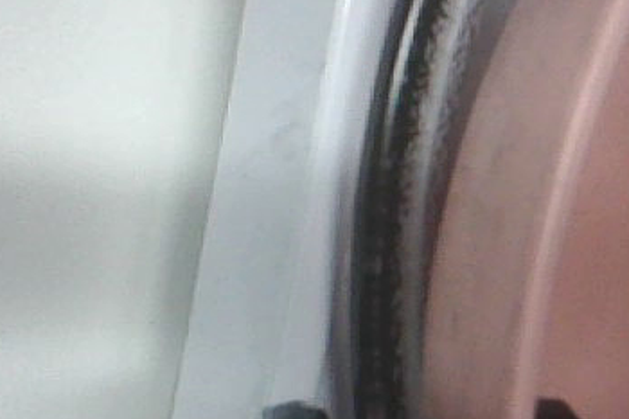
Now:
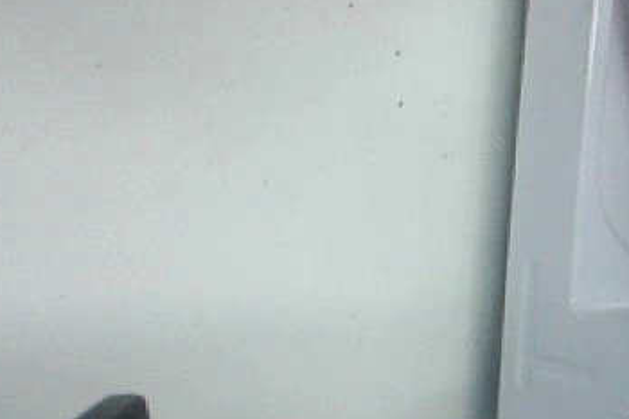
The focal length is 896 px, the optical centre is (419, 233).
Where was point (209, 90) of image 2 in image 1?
out of view
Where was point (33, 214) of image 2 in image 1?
out of view
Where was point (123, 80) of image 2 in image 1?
out of view
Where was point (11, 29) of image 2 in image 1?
out of view
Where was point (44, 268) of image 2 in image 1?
out of view
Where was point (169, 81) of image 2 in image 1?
out of view
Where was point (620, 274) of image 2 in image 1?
out of view
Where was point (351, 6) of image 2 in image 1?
out of view
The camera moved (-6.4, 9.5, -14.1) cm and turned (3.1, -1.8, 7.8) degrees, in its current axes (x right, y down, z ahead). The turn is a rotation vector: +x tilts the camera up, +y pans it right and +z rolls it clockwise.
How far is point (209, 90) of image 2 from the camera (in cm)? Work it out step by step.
Same point in image 1: out of view, so can't triangulate
Estimated depth ~ 22.9 cm
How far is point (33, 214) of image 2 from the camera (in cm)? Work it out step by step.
Same point in image 1: out of view, so can't triangulate
Estimated depth ~ 20.7 cm
